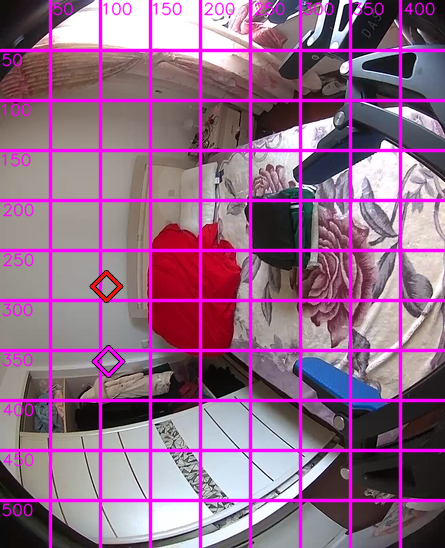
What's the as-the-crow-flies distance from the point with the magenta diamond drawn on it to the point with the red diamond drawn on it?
They're about 1.00 m apart.
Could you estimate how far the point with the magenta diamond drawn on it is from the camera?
Looks like 2.13 m.
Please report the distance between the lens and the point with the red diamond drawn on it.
It's about 1.95 m away.
